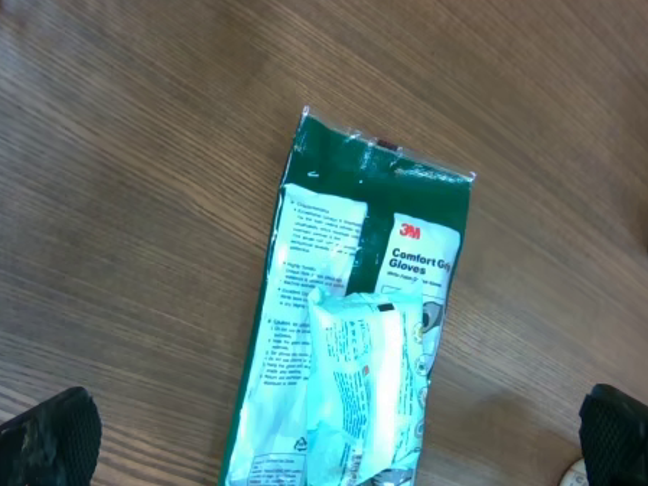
- In this image, is the point at (137, 147) over 20in away from the camera?
[A] Yes
[B] No
- B
- In this image, is the point at (230, 300) over 4in away from the camera?
[A] Yes
[B] No
- A
- In this image, is the point at (289, 258) over 8.5in away from the camera?
[A] Yes
[B] No
- A
- In this image, is the point at (269, 459) over 20in away from the camera?
[A] No
[B] Yes
- A
- In this image, is the point at (485, 283) over 5in away from the camera?
[A] No
[B] Yes
- B
